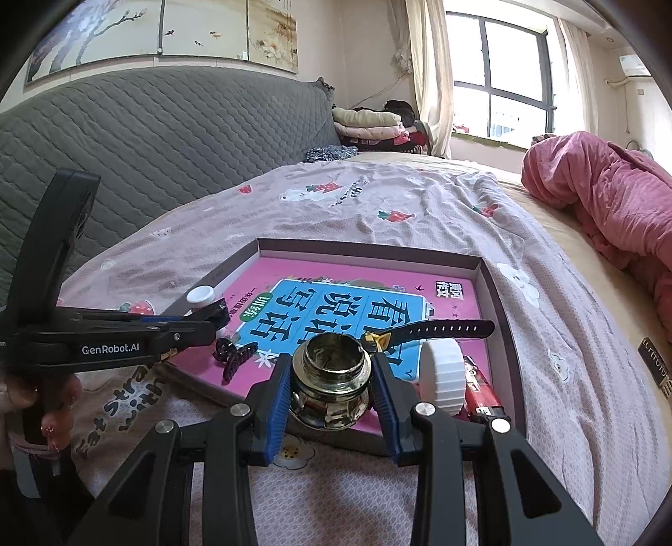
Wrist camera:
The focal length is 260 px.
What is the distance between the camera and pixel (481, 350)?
Depth: 190 millimetres.
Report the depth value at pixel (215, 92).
Around 689 millimetres.
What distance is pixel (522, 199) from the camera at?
Depth: 674 millimetres.
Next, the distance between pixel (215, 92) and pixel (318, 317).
Estimated: 1020 millimetres.
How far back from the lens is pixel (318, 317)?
Around 246 millimetres.
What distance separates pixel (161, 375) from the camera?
Roughly 190 millimetres from the viewpoint.
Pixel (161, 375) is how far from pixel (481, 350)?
About 286 millimetres, straight-line.
